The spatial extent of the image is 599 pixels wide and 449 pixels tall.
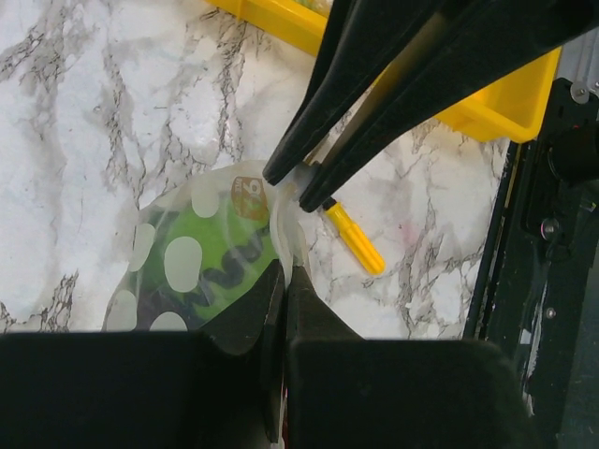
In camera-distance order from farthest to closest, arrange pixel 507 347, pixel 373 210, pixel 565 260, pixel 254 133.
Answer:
pixel 565 260 > pixel 507 347 > pixel 373 210 > pixel 254 133

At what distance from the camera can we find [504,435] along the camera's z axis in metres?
0.03

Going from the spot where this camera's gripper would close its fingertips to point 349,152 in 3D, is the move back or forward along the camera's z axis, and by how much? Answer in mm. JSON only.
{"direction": "back", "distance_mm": 51}

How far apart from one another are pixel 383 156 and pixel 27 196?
325 millimetres

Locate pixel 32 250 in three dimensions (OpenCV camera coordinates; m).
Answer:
(-0.219, 0.017, 0.294)

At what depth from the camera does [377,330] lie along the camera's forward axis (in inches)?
14.45

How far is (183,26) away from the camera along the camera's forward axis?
0.34 meters

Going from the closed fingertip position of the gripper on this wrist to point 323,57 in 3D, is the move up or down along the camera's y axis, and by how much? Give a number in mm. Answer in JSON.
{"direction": "up", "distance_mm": 73}

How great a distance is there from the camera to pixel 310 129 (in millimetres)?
97

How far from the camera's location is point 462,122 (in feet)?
1.26

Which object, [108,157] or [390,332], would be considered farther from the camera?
[390,332]

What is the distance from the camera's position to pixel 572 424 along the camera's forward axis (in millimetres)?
418

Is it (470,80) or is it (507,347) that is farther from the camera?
(507,347)

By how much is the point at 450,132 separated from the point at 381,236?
147 millimetres

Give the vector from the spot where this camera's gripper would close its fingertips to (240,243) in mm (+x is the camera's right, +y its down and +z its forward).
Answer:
(-24, -12, 30)

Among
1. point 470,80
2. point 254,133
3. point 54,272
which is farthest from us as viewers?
point 254,133

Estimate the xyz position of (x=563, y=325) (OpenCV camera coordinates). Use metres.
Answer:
(0.308, 0.113, 0.426)

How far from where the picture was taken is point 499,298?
40.7 centimetres

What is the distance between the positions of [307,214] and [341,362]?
1.068 feet

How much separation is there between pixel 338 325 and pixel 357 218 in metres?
0.29

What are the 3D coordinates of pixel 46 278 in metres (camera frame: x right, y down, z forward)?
(-0.208, 0.040, 0.295)

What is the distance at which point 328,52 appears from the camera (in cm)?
11.6

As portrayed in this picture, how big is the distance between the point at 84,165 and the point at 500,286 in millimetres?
436

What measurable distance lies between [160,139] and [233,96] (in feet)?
0.26

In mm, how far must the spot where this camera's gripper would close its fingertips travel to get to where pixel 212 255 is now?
51

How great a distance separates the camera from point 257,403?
61 mm

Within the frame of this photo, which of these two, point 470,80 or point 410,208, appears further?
point 410,208
